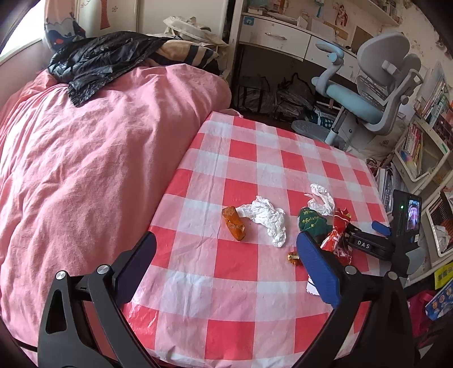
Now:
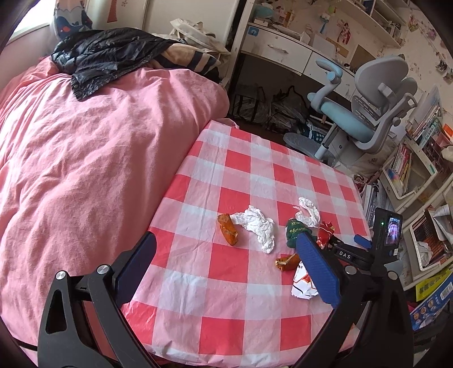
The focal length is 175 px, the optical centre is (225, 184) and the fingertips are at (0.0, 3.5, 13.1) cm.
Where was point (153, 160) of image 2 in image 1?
[151, 156]
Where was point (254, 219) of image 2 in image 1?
[262, 211]
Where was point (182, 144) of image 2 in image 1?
[182, 138]
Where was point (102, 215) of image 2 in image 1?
[100, 216]
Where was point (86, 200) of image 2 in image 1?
[83, 202]
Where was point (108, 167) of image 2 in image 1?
[104, 167]
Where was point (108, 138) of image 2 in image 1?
[104, 138]
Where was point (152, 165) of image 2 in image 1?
[151, 161]
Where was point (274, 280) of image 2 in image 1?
[287, 276]
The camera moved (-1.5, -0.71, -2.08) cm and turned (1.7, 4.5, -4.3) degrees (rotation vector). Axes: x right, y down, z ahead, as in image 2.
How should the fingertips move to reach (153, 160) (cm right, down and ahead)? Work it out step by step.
Same point in image 1: (151, 156)
Lens distortion: small
Corrected for the turn = (151, 156) rotated by (-1.7, -4.5, 4.3) degrees = (137, 154)
Disparity in x = 137 - 153 = -16 px
Pixels from centre = 137 - 225 = -88 px
Depth = (focal length * move right - pixels from centre * move ahead) / disparity = (175 * (-1.5) - (-88) * (-2.08)) / (-16) = (-262.5 - 183.04) / (-16) = -445.54 / (-16) = 27.8 cm
Right of the camera ≈ -12.3 cm
Down from the camera ≈ -4.0 cm
From the fingertips = (right, down, depth) - fingertips = (-12.3, -4.0, 27.8) - (0.0, 3.5, 13.1) = (-12.3, -7.5, 14.7) cm
Would the fingertips close on that exact spot? no
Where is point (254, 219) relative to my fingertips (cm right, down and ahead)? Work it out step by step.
Same point in image 1: (262, 211)
Lens distortion: small
Corrected for the turn = (262, 211) rotated by (-1.7, -4.5, 4.3) degrees = (246, 218)
Disparity in x = 246 - 254 = -8 px, too small to triangulate
Estimated depth ≈ 27.6 cm
Right of the camera ≈ 4.7 cm
Down from the camera ≈ 5.8 cm
From the fingertips = (right, down, depth) - fingertips = (4.7, 5.8, 27.6) - (0.0, 3.5, 13.1) = (4.7, 2.3, 14.5) cm
Would the fingertips close on that exact spot? no
